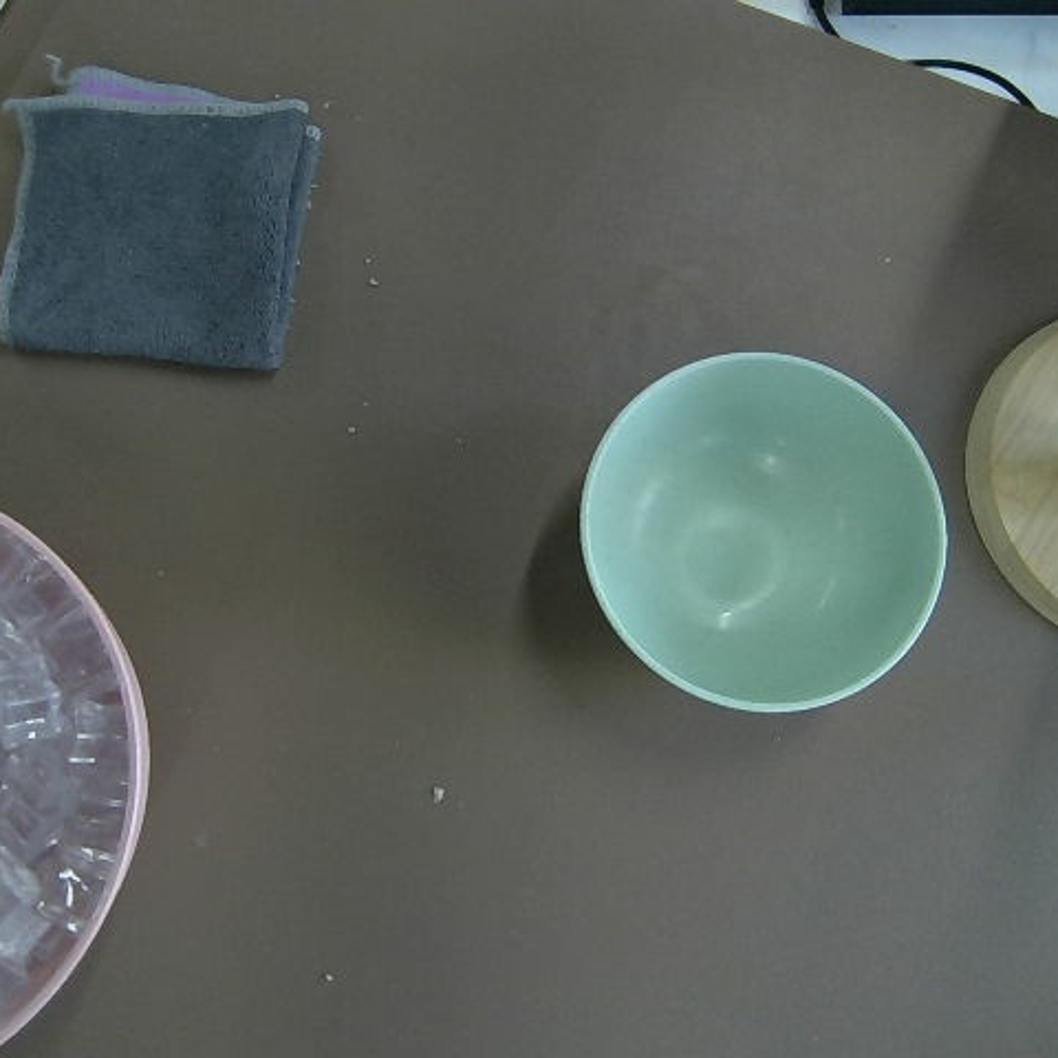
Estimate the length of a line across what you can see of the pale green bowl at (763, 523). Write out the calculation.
Actual size: about 13.3 cm
Opposite edges: (682, 368), (845, 695)
Size in pixels = sqrt((845 - 682)^2 + (695 - 368)^2) = 365 px
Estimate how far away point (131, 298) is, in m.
0.437
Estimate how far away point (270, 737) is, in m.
0.417
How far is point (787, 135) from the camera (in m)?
0.462
